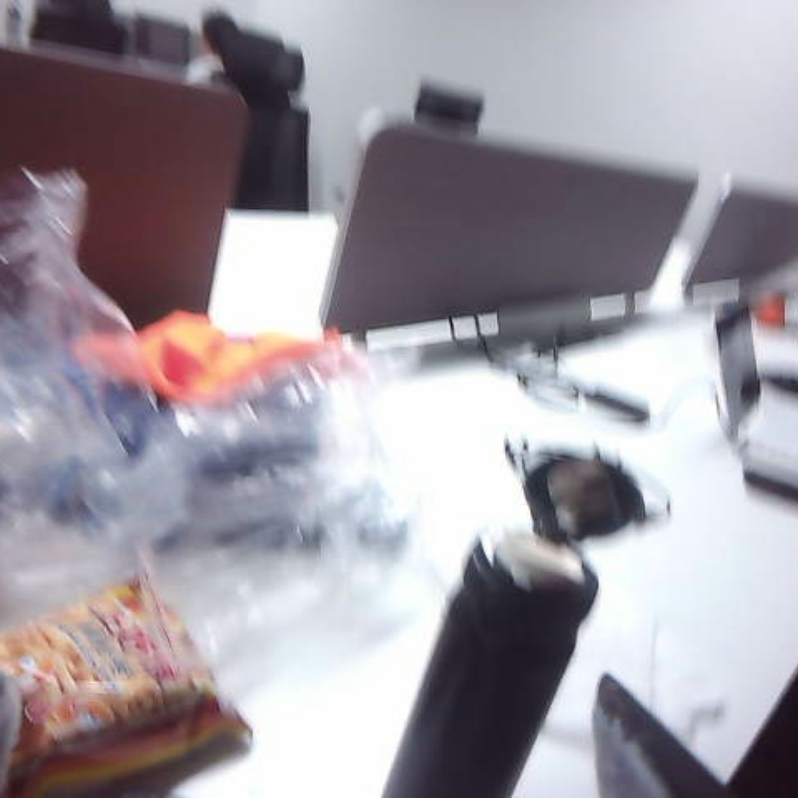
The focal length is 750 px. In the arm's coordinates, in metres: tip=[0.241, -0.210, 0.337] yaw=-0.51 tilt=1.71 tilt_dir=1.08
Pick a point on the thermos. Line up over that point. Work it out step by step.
Thermos: at (486, 682)
Spot straight below the gripper: below the picture
Gap right in the picture ≈ 0.091 m
Gap up in the picture ≈ 0.202 m
Picture right, in the arm's axes = (cos(yaw), sin(yaw)) = (cos(-0.51), sin(-0.51)) = (0.873, -0.488)
Picture up, in the arm's axes = (-sin(yaw), cos(yaw)) = (0.488, 0.873)
Move = gap right × picture right + gap up × picture up = 0.091 × (0.873, -0.488) + 0.202 × (0.488, 0.873) = (0.178, 0.132) m
Goal = tip + move = (0.241, -0.210) + (0.178, 0.132) = (0.419, -0.078) m
Length of the move = √(0.178² + 0.132²) = 0.222 m
Lined up before the move (within 0.02 m)? 0.222 ≥ 0.02, so no
